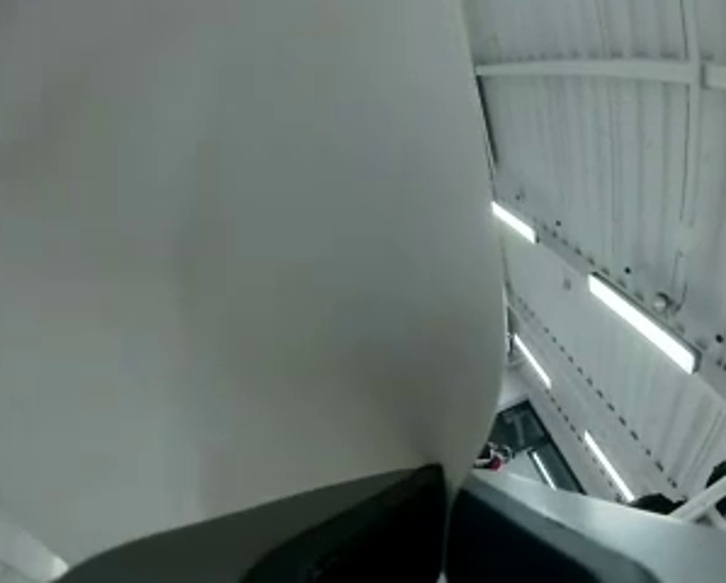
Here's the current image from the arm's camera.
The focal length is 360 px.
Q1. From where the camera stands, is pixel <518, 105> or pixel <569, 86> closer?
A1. Going with pixel <569, 86>.

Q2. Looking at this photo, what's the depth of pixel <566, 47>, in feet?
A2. Somewhere near 8ft.

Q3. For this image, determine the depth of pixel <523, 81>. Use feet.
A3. The depth is 11ft.

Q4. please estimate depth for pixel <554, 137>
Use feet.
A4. Roughly 11ft from the viewpoint.

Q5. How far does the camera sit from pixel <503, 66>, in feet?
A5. Its depth is about 11ft.

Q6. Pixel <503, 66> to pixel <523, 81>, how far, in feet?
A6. 1ft

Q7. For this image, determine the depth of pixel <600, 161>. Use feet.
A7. Estimated at 9ft.

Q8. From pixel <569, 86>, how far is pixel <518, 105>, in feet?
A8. Estimated: 4ft.

